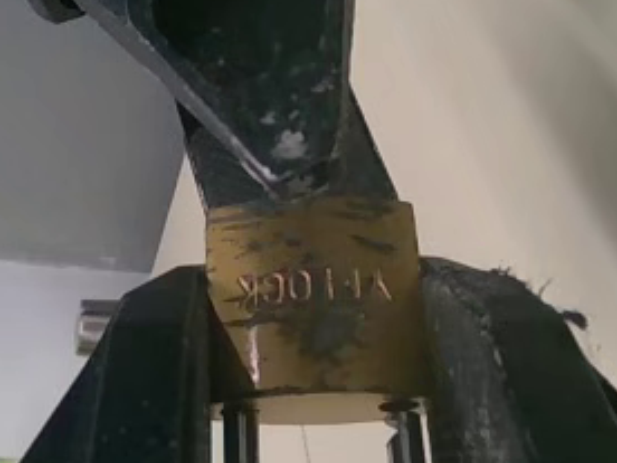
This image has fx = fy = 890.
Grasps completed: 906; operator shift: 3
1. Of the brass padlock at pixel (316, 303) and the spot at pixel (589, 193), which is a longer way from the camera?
the spot at pixel (589, 193)
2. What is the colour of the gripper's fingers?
Black
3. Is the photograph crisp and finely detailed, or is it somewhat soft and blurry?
Somewhat soft and blurry
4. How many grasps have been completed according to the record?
906 grasps
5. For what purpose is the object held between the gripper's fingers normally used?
It is a padlock, which is normally used to secure things such as doors, gates or lockers.
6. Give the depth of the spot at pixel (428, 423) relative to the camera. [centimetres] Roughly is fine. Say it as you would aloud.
ten centimetres
